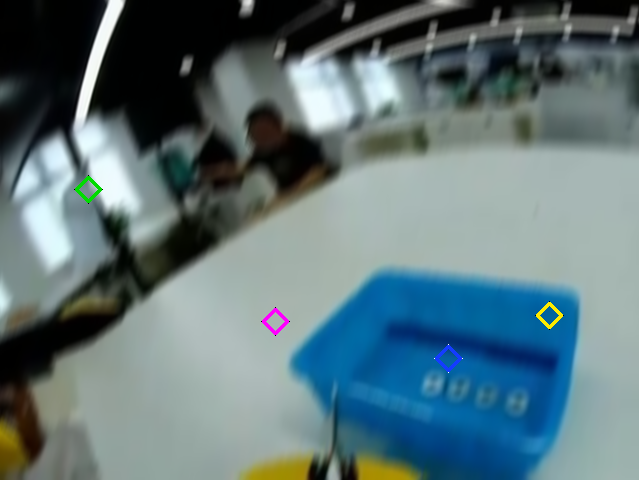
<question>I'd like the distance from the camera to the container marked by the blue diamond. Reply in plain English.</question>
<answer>The container marked by the blue diamond sits about 0.2 meters away.</answer>
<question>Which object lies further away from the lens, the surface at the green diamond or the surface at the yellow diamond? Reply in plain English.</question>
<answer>Farther: the surface at the green diamond</answer>
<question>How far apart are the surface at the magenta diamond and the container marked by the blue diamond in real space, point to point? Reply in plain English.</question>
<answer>It's about 0.2 meters.</answer>
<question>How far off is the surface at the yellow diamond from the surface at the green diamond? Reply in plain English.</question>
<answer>roughly 0.9 meters</answer>
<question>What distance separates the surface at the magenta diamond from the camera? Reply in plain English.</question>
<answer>It's about 0.4 meters away.</answer>
